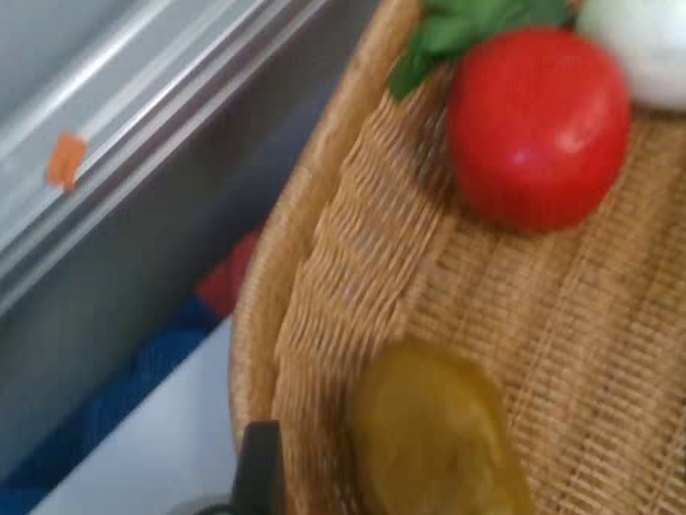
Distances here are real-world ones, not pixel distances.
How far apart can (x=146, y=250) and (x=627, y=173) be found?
0.40 metres

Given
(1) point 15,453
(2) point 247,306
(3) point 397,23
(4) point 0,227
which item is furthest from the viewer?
(1) point 15,453

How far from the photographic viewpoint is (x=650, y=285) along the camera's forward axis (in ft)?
1.22

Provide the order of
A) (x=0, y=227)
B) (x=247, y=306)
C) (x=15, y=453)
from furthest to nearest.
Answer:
1. (x=15, y=453)
2. (x=0, y=227)
3. (x=247, y=306)

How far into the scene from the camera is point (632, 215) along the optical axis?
0.38 meters

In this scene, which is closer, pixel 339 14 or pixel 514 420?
pixel 514 420

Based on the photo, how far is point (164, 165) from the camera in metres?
0.58

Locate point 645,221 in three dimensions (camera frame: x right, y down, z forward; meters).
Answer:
(0.124, -0.014, 0.382)

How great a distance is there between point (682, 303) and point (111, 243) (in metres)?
0.40

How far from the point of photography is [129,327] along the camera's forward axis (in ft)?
2.42

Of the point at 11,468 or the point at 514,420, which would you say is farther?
the point at 11,468

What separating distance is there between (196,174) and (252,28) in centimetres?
14.0

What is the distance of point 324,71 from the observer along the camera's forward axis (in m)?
0.71

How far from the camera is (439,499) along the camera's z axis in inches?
11.96

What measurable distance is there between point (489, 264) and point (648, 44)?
0.342 ft

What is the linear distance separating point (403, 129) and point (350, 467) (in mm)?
143

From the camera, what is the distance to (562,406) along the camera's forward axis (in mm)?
362

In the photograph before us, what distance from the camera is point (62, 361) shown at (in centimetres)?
69.4

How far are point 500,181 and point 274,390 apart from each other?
0.12m

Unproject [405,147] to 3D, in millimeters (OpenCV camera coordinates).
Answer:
(27, -47, 395)

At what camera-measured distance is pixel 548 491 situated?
0.35 meters

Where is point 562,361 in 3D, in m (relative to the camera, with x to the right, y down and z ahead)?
(0.087, 0.041, 0.368)

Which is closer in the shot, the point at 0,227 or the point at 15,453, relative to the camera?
the point at 0,227
